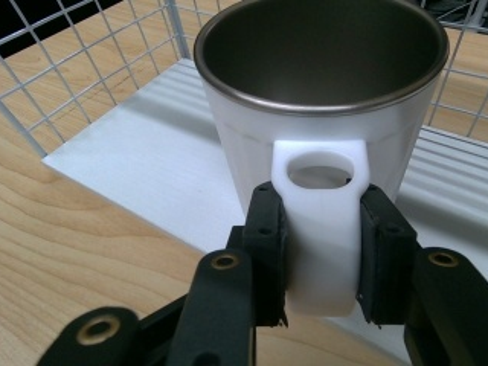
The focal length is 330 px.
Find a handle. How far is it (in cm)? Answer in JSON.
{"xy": [321, 200], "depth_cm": 8.1}
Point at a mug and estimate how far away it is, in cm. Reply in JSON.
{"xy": [351, 110], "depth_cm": 8.0}
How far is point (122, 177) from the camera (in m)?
0.22
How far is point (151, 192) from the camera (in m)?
0.21
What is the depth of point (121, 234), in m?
0.21
